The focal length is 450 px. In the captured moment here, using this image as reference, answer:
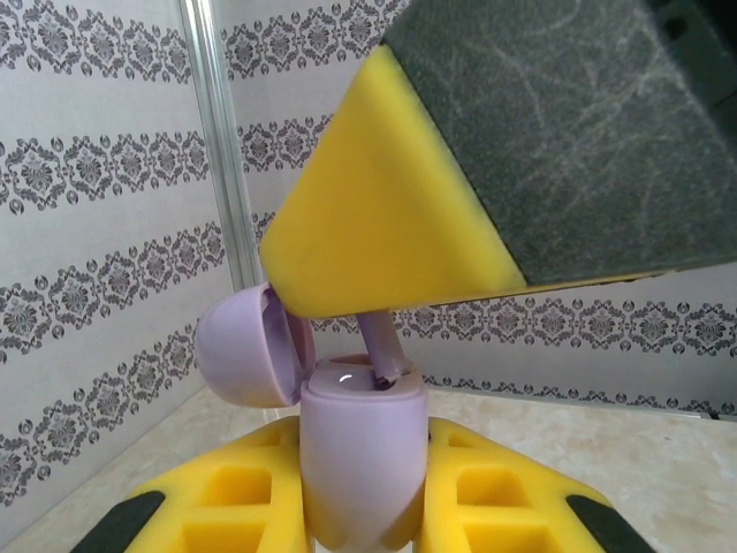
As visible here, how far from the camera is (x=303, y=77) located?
24.81 inches

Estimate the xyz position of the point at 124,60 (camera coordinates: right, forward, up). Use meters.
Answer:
(-0.290, 0.551, 0.270)

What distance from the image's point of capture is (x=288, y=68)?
0.633 m

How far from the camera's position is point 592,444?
48.4 cm

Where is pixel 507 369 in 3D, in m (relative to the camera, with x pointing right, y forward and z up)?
(0.213, 0.658, -0.129)

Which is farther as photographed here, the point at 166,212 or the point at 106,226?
the point at 166,212

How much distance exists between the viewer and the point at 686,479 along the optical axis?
0.423 meters

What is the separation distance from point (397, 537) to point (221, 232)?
27.53 inches

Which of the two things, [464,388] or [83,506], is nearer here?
[83,506]

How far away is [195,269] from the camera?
0.671 meters

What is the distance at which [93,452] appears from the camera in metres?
0.519

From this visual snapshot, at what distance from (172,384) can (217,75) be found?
17.70 inches

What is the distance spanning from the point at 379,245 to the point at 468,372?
0.658m

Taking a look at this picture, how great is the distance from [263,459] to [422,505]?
28 millimetres

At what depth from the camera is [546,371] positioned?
638 millimetres

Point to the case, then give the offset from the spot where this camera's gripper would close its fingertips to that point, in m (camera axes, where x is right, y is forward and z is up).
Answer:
(357, 403), offset (-0.001, -0.022, 0.015)

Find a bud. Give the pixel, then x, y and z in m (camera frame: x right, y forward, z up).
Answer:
[378,346], at (0.003, 0.078, -0.011)

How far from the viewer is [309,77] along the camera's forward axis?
2.058ft
